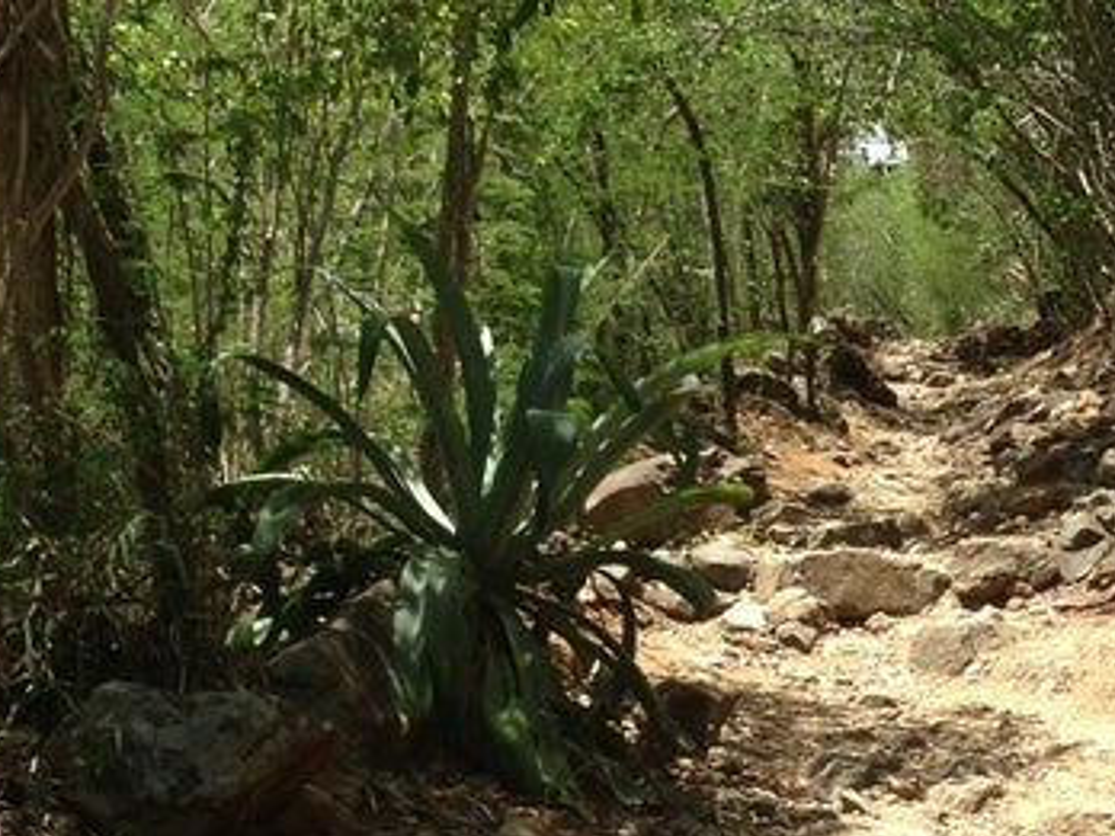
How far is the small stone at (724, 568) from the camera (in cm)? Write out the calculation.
Edges: (681, 561), (757, 561)
Physical size ≈ 35.7 cm
Apparent size = 757 - 681 = 76 px
Focal length ≈ 1970 px
Distance from the camera = focal length * physical size / apparent size = 1970 * 35.7 / 76 = 925.4 cm
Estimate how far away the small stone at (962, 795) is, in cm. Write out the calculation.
Edges: (932, 805), (1005, 788)
Physical size ≈ 22.2 cm
Apparent size = sqrt((1005 - 932)^2 + (805 - 788)^2) = 75 px
Distance from the camera = focal length * physical size / apparent size = 1970 * 22.2 / 75 = 583.1 cm
